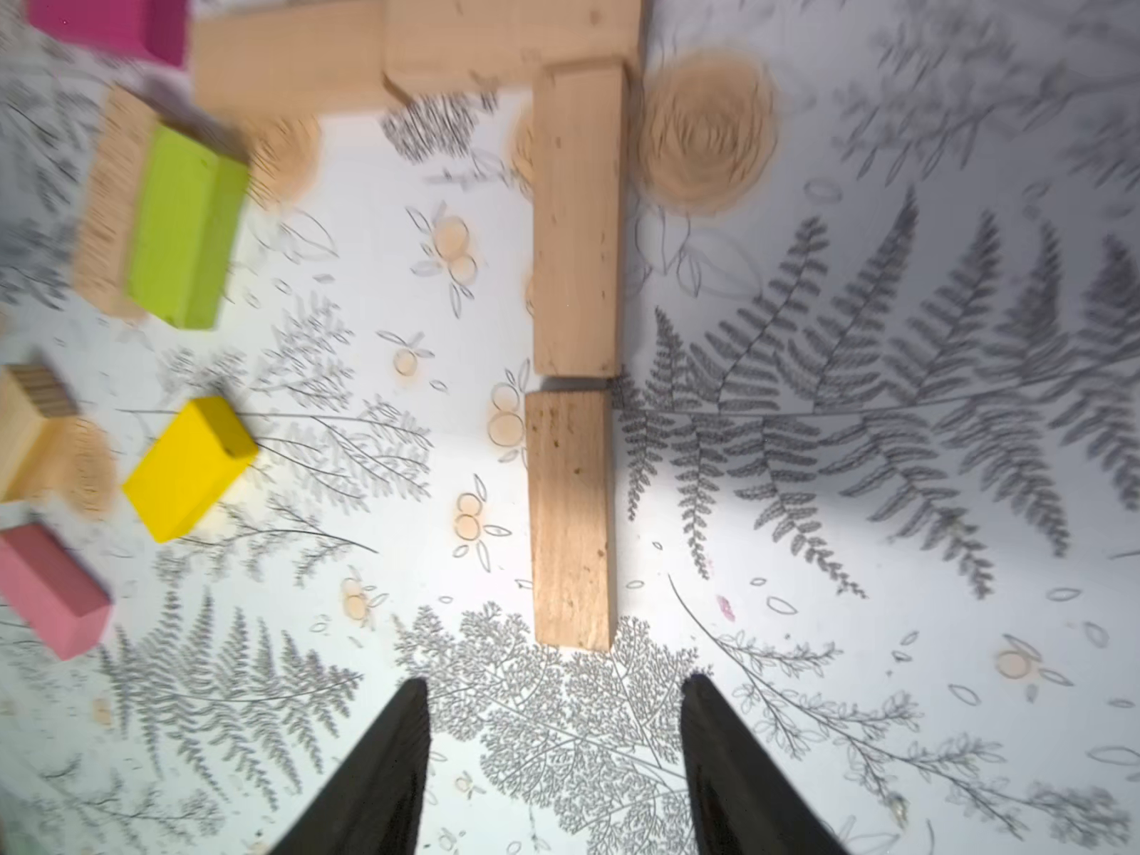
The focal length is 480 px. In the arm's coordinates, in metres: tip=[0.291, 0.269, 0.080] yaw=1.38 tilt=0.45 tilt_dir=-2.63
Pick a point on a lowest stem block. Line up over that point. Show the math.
Lowest stem block: pixel (572, 519)
Where the gripper would land: (605, 588)
Offset right in the image ≈ -0.010 m
Offset up in the image ≈ 0.019 m
Image right, in the arm's axes = (cos(yaw), sin(yaw)) = (cos(1.38), sin(1.38)) = (0.190, 0.982)
Image up, in the arm's axes = (-sin(yaw), cos(yaw)) = (-0.982, 0.190)
Move = offset right × image right + offset up × image up = -0.010 × (0.190, 0.982) + 0.019 × (-0.982, 0.190) = (-0.021, -0.006) m
Goal = tip + move = (0.291, 0.269) + (-0.021, -0.006) = (0.270, 0.263) m
Length of the move = √((-0.021)² + (-0.006)²) = 0.022 m
Lined up before moving (within 0.02 m)? 0.022 ≥ 0.02, so no
